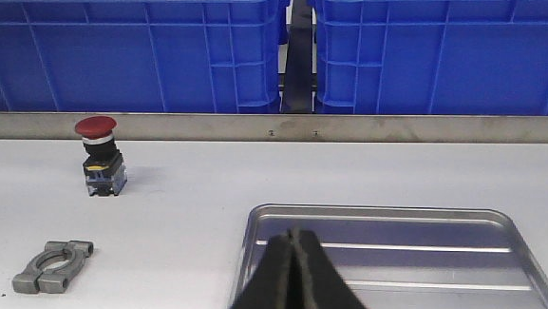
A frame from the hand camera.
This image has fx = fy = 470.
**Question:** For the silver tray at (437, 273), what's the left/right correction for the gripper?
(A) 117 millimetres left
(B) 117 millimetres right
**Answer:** B

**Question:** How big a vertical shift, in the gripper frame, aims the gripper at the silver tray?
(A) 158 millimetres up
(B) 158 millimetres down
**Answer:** B

